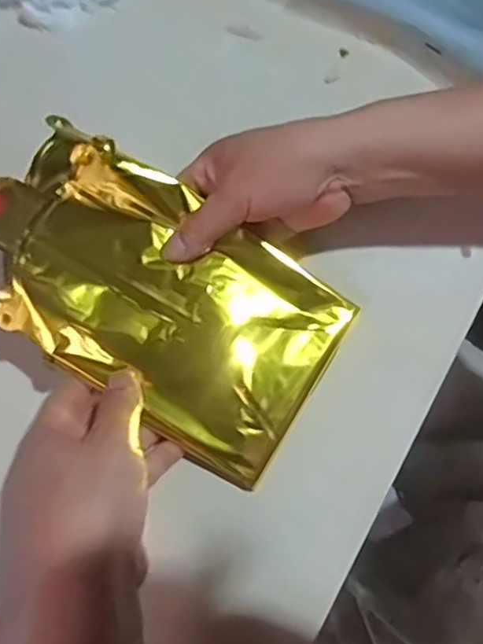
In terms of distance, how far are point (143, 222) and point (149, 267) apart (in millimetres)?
27

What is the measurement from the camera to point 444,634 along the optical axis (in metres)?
0.38

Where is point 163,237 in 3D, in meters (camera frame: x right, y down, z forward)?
(-0.044, -0.052, 0.385)

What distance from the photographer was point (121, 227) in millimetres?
383

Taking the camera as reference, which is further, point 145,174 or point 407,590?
point 407,590

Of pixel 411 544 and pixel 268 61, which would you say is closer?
pixel 268 61

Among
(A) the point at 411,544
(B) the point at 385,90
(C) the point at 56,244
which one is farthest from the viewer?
(A) the point at 411,544

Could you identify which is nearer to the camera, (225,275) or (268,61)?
(225,275)

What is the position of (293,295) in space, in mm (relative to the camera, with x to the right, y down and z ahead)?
(34, -17, 382)

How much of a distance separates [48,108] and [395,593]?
472 mm

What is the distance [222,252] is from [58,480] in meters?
0.15

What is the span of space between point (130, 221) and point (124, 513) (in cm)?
17.0

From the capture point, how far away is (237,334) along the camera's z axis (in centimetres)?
37.9

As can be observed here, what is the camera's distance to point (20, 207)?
382 millimetres

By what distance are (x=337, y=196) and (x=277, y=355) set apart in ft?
0.33

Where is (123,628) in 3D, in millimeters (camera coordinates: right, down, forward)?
(-50, 135, 289)

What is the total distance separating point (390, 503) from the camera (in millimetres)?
671

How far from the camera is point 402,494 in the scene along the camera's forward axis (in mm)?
664

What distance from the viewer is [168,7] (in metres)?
0.50

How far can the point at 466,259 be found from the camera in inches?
15.69

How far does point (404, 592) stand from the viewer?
1.552 feet

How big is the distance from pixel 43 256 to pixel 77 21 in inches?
9.55

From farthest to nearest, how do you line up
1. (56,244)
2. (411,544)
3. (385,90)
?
(411,544)
(385,90)
(56,244)
